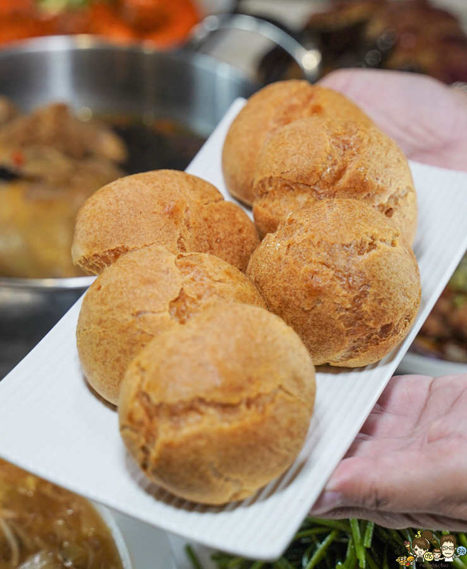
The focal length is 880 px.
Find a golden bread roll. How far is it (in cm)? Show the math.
Position in the image: (218, 404)
Endpoints: (146, 474), (292, 330)
Span in pixels = sqrt((292 - 146)^2 + (474 - 330)^2) = 205 px
True span: about 7.2 cm
Distance from the camera = focal length * true span / span in pixels = 880 * 7.2 / 205 = 30.9 cm
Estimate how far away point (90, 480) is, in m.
0.33
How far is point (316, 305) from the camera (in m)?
0.35
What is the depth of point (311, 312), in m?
0.35
